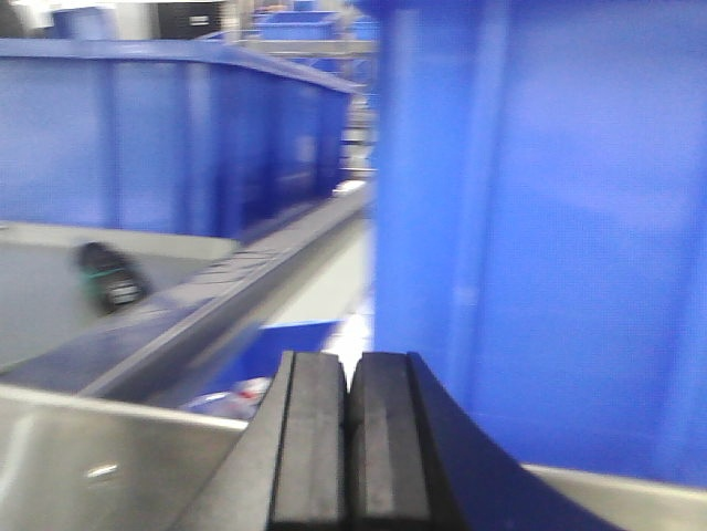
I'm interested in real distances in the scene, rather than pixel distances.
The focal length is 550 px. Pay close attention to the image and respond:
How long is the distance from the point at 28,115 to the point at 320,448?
46.6cm

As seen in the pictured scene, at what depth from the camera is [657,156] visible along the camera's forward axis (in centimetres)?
16.1

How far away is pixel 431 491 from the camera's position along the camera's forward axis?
0.237 ft

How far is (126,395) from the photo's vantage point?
0.707 ft

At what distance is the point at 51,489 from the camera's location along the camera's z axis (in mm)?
198

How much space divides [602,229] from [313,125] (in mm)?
564

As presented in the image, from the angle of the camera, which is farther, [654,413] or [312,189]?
[312,189]

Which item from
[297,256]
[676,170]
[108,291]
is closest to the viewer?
[676,170]

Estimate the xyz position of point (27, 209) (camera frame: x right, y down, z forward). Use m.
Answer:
(-0.277, -0.032, 0.469)

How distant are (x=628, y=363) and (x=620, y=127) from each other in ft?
0.252

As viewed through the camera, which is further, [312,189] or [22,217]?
[312,189]

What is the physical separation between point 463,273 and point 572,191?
44 millimetres

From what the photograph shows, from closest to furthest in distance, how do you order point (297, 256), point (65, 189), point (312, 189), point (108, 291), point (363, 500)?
point (363, 500) < point (108, 291) < point (297, 256) < point (65, 189) < point (312, 189)

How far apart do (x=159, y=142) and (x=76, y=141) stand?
7.2 cm

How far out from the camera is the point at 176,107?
1.377ft

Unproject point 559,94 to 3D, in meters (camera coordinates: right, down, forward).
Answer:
(0.062, -0.045, 0.163)

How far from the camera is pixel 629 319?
176 mm

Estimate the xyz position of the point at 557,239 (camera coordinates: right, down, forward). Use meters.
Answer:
(0.065, -0.002, 0.174)

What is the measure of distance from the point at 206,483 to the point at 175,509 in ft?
0.456

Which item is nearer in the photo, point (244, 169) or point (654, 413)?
point (654, 413)

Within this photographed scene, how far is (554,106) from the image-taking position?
164 mm

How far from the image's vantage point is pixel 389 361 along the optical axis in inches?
4.08

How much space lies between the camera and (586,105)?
162 mm
